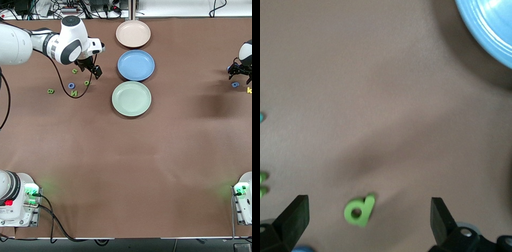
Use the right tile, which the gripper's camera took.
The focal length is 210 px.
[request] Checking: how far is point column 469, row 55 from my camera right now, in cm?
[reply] 19
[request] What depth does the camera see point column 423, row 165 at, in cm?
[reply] 20
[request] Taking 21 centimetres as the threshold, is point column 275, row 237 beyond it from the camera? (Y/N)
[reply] N
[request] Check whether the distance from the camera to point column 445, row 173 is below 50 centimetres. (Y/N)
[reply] Y
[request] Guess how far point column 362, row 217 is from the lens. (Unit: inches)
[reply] 8
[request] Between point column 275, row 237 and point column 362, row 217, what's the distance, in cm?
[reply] 11
